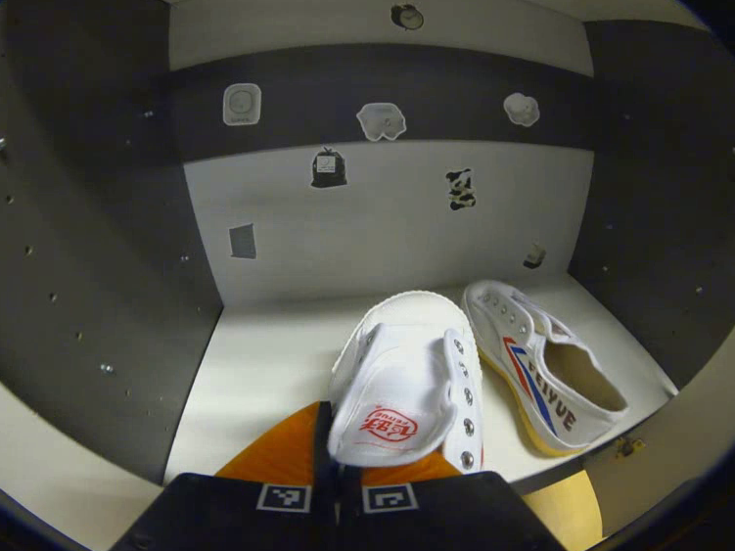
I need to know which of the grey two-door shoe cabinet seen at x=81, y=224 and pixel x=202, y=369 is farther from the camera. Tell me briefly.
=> Probably pixel x=202, y=369.
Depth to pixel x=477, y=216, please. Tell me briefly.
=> The camera is 323 millimetres from pixel x=477, y=216.
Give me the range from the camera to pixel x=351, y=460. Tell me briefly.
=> It's roughly 92 millimetres from the lens.
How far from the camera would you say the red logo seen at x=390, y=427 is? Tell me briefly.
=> It's 108 millimetres away.
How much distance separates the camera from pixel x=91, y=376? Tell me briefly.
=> Estimated at 113 millimetres.
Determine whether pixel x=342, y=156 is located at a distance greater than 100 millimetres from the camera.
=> yes
